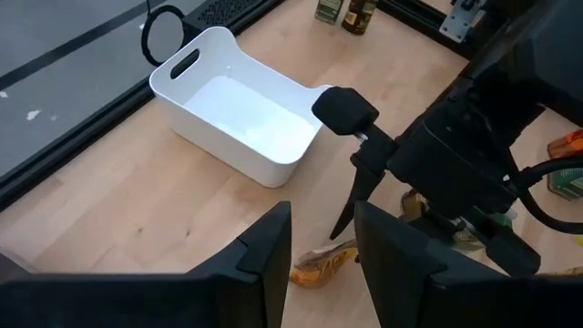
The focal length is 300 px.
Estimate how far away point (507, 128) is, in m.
0.183
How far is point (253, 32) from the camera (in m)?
0.512
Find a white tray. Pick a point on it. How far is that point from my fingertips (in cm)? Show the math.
Where the fingertips would meet: at (321, 218), depth ~ 11.0 cm
White tray: at (240, 107), depth ~ 42.6 cm
Ahead = object depth - fingertip depth = 42.6 - 11.0 = 31.6 cm
Right of the fingertips ~ -8.8 cm
Down from the fingertips ~ -10.4 cm
Distance = sqrt(ahead**2 + right**2 + down**2) = sqrt(31.6**2 + (-8.8)**2 + (-10.4)**2) = 34.4 cm
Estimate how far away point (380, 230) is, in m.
0.081
